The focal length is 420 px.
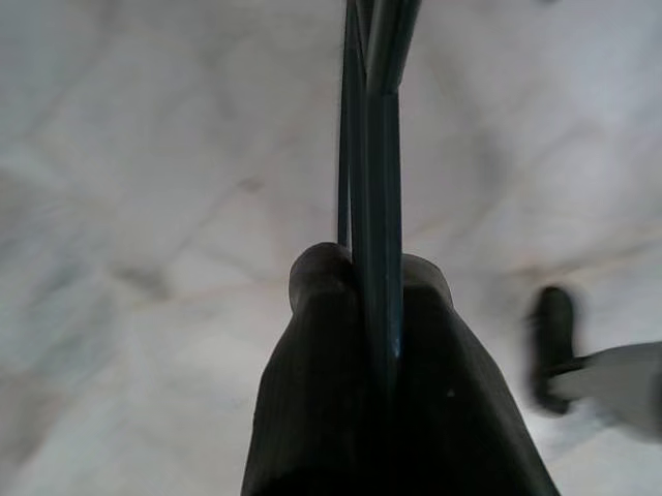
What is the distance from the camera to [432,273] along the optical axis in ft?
0.265

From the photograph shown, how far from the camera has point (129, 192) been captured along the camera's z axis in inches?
30.66

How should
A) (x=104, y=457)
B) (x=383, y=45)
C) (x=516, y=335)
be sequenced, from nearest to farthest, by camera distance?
(x=383, y=45) → (x=516, y=335) → (x=104, y=457)

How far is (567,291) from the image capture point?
630 millimetres

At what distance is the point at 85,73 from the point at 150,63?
135mm

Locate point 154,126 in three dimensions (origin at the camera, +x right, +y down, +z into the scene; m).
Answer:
(-0.337, -0.227, 0.782)

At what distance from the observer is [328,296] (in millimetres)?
72

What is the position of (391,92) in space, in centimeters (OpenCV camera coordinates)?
(0.9, -2.4, 6.5)

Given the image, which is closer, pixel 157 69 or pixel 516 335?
pixel 516 335

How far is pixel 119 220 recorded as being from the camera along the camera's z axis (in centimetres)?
77.5

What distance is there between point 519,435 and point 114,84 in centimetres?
92.9

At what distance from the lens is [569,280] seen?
2.123ft

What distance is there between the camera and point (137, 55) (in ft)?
2.595

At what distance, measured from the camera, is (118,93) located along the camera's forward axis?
2.612 feet

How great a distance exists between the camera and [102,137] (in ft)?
2.617

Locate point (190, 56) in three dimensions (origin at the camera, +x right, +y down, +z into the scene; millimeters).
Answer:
(-266, -356, 773)

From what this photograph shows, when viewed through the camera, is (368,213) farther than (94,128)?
No

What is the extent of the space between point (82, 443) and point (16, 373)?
18.4 centimetres

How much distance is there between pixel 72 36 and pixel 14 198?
0.335m

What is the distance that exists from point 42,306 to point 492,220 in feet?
2.695

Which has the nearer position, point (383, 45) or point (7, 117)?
point (383, 45)

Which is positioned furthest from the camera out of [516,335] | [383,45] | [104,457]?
[104,457]
